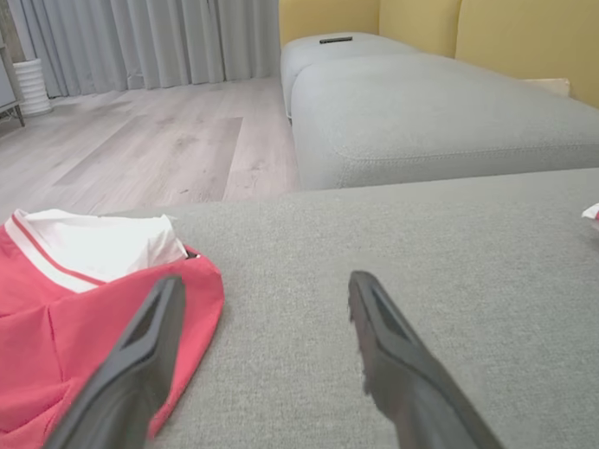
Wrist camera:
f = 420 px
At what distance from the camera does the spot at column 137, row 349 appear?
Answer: approximately 8 centimeters
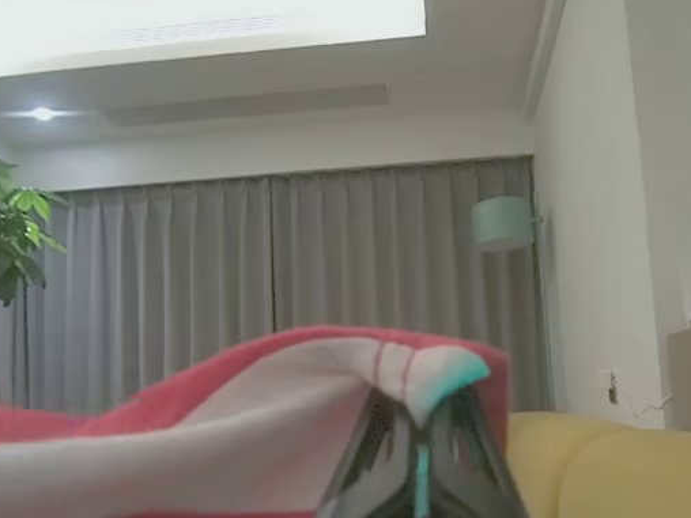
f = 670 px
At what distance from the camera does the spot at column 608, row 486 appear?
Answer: approximately 99 centimeters
